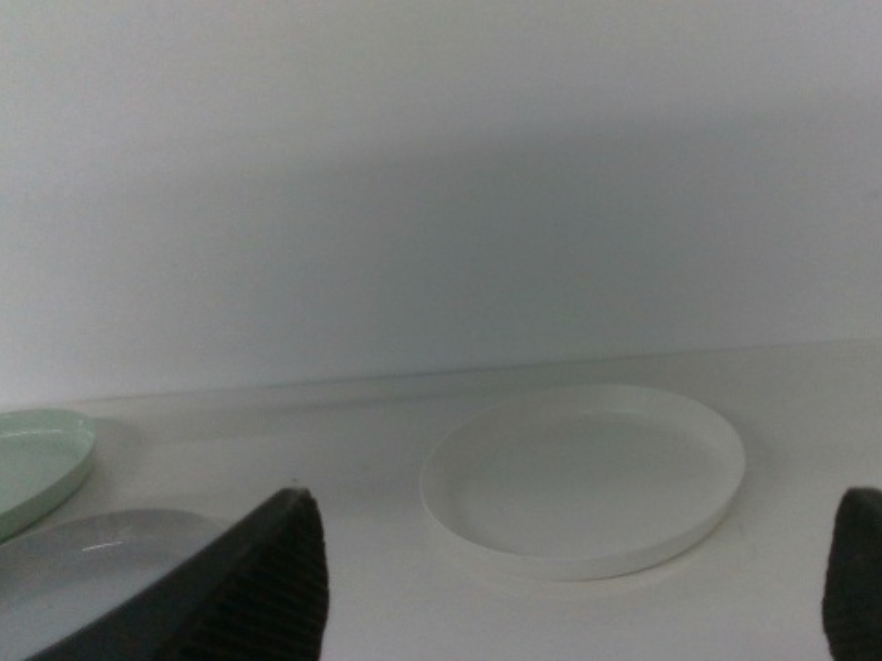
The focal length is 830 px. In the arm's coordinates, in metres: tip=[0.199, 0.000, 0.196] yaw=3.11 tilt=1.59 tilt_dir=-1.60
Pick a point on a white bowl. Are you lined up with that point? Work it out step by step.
White bowl: pixel (585, 480)
Spot straight below the gripper: below the picture
Gap right in the picture ≈ 0.002 m
Gap up in the picture ≈ 0.327 m
Picture right, in the arm's axes = (cos(yaw), sin(yaw)) = (cos(3.11), sin(3.11)) = (-1.000, 0.032)
Picture up, in the arm's axes = (-sin(yaw), cos(yaw)) = (-0.032, -1.000)
Move = gap right * picture right + gap up * picture up = 0.002 * (-1.000, 0.032) + 0.327 * (-0.032, -1.000) = (-0.012, -0.327) m
Target = tip + move = (0.199, 0.000) + (-0.012, -0.327) = (0.187, -0.327) m
Distance to move = sqrt((-0.012)^2 + (-0.327)^2) = 0.327 m
Lined up (within 0.02 m)? 0.327 >= 0.02, so no
